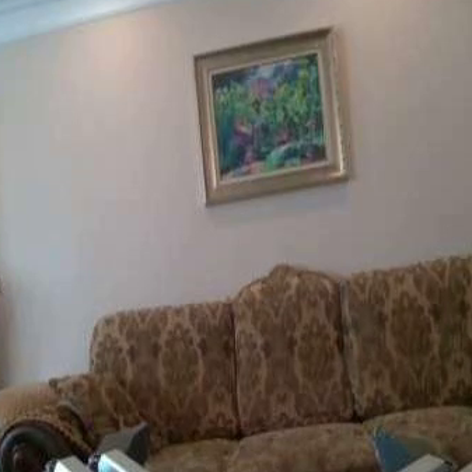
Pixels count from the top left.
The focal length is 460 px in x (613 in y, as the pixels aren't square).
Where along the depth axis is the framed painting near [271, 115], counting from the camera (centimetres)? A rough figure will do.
256 centimetres
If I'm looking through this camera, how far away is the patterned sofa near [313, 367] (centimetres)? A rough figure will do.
215 centimetres
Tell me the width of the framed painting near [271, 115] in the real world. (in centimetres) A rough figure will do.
81 centimetres
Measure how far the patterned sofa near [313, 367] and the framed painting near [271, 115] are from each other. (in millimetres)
1103 millimetres
